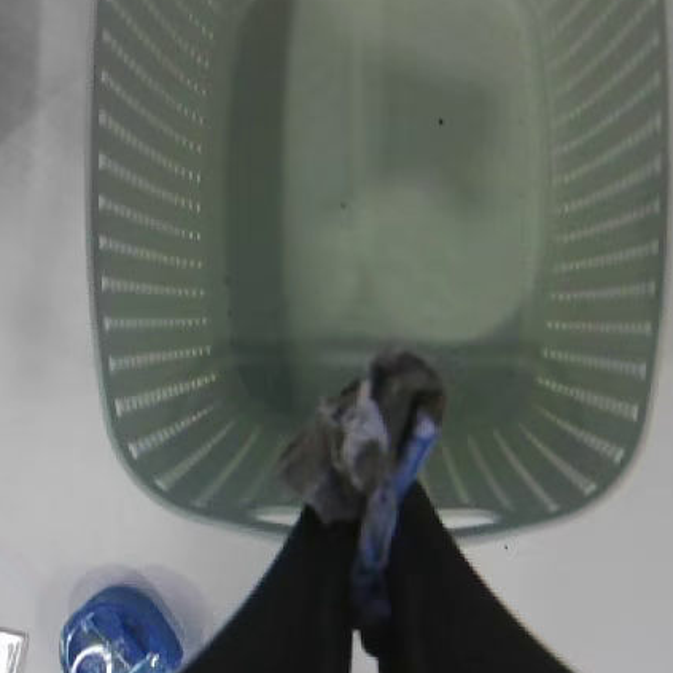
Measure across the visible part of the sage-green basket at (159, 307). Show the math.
Real span ≈ 15.8 cm
Opposite edges: (91, 263), (664, 263)
Span in the image = 664 − 91 = 573 px
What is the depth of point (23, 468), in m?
0.303
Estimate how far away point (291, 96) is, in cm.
30.0
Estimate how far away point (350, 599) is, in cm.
9.7
